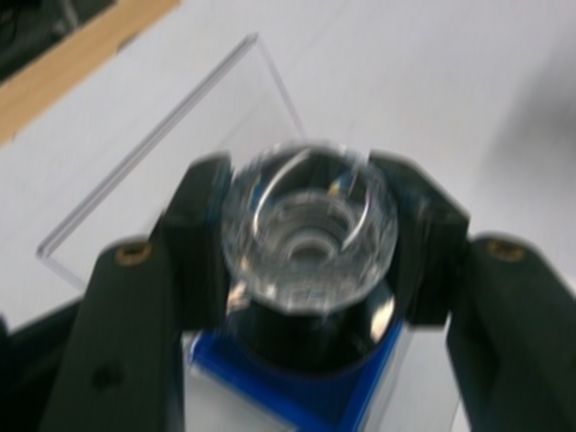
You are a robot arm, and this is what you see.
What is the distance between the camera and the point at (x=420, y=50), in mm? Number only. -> 325
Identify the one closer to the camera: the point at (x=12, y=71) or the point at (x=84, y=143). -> point at (x=84, y=143)
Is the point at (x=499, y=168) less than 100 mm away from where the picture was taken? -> no
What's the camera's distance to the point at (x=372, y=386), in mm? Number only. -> 175
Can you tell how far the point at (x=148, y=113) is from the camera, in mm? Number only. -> 303
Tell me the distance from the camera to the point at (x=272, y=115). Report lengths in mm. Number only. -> 227
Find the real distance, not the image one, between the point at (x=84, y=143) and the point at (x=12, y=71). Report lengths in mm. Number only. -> 1532
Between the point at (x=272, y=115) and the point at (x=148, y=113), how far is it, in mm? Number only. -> 125
